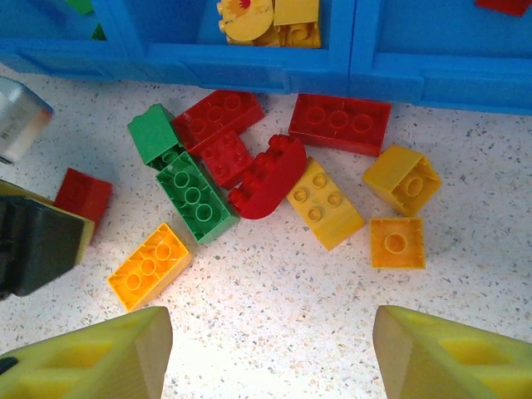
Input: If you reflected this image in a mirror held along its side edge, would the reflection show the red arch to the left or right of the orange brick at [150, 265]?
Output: left
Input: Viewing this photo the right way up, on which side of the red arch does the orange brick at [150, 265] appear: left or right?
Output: left
